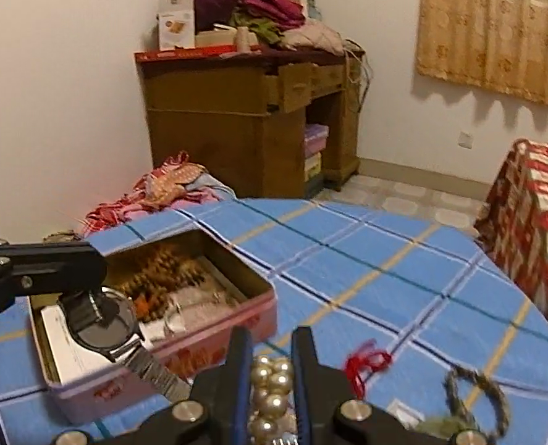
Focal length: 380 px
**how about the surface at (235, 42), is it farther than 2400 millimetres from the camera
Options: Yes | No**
No

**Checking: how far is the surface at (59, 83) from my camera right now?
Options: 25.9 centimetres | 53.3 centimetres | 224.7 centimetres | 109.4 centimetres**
109.4 centimetres

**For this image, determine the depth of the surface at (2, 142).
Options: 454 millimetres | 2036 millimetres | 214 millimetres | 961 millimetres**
961 millimetres

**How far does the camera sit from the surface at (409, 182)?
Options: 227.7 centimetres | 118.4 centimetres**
227.7 centimetres

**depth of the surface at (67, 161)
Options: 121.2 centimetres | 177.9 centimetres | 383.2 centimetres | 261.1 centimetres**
121.2 centimetres

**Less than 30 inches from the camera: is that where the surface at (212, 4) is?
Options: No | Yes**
No

